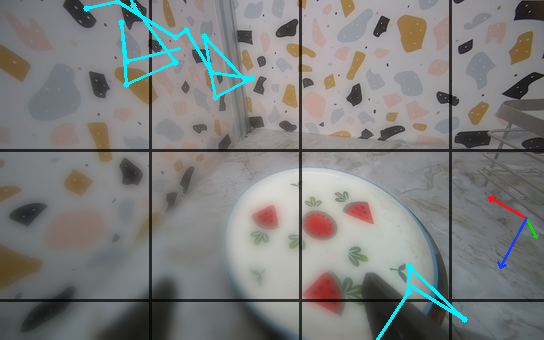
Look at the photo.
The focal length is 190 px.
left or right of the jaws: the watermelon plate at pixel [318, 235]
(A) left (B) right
(B) right
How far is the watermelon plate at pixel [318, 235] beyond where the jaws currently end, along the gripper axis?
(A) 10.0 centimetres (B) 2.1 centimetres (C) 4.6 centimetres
(A) 10.0 centimetres
